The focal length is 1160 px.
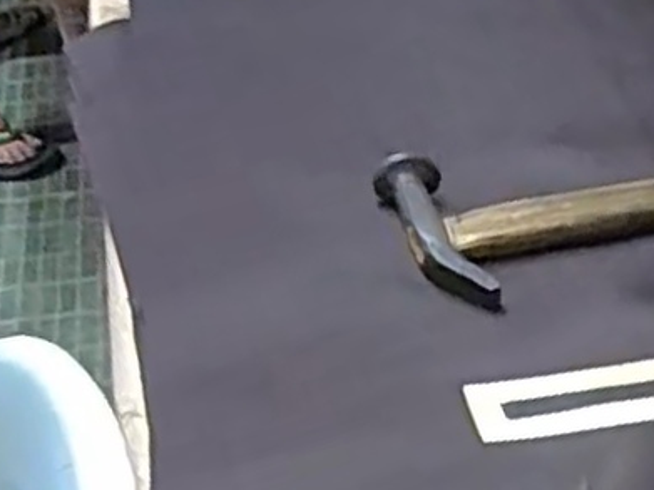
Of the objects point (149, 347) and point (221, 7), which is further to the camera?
point (221, 7)

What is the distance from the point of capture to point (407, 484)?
21.45 inches

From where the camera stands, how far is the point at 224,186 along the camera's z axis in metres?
0.742

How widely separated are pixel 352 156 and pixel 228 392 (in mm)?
209

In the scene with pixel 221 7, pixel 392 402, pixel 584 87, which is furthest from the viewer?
pixel 221 7

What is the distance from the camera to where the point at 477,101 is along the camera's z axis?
755 millimetres

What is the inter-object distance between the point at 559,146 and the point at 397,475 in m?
0.278

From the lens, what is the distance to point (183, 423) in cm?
57.3

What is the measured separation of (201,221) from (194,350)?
0.408 feet

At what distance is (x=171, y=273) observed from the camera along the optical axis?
0.691 m

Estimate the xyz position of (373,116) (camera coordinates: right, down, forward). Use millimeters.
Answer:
(31, -84, 756)

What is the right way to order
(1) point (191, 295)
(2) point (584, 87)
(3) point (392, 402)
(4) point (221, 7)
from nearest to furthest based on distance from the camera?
(3) point (392, 402) < (1) point (191, 295) < (2) point (584, 87) < (4) point (221, 7)

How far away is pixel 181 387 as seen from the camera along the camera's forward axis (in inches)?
23.52

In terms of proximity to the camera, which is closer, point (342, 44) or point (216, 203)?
point (216, 203)

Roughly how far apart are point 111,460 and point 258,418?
175mm

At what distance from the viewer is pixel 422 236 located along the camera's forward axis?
0.642m

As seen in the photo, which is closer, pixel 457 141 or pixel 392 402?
pixel 392 402

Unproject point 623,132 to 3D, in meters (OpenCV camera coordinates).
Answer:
(0.190, -0.072, 0.733)

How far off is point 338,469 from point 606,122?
318mm

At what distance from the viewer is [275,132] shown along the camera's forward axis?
76.9 centimetres

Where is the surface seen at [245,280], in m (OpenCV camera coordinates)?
(-0.047, 0.020, 0.682)

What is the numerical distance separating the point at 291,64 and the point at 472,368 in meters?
0.313

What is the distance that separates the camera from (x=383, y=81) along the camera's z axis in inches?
30.74
